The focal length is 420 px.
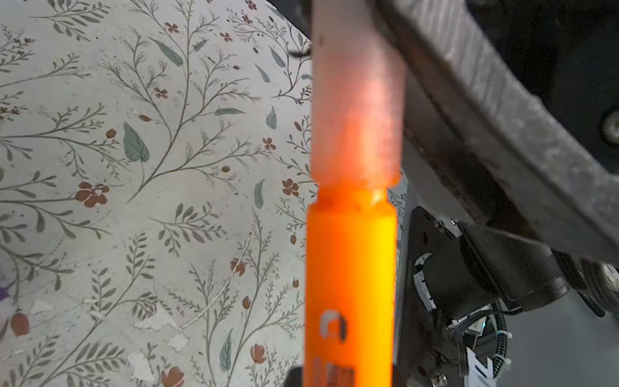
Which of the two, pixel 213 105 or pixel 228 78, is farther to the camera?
pixel 228 78

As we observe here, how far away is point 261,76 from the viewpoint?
1.471 feet

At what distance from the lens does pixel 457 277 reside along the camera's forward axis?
15.06 inches

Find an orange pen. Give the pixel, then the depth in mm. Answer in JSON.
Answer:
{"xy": [347, 293], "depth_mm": 66}

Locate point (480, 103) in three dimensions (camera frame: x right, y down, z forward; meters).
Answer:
(0.028, -0.014, 0.065)

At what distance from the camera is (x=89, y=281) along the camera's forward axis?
0.251m

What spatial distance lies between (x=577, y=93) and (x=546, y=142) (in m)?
0.024

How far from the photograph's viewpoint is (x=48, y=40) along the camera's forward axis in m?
0.312

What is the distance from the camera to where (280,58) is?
1.607 ft

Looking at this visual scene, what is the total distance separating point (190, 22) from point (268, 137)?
0.454 feet

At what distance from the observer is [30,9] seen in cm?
31.7

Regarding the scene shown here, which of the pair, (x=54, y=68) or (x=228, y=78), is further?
(x=228, y=78)

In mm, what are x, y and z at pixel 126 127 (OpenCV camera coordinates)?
(-132, -47, 316)

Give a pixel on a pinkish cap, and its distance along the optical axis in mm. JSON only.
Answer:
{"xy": [350, 67], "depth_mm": 61}

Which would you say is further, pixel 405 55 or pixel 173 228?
pixel 173 228

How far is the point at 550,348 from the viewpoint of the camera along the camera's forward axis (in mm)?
520

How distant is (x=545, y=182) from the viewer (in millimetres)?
72

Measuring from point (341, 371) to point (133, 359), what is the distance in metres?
0.209

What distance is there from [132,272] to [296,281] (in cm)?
12.1
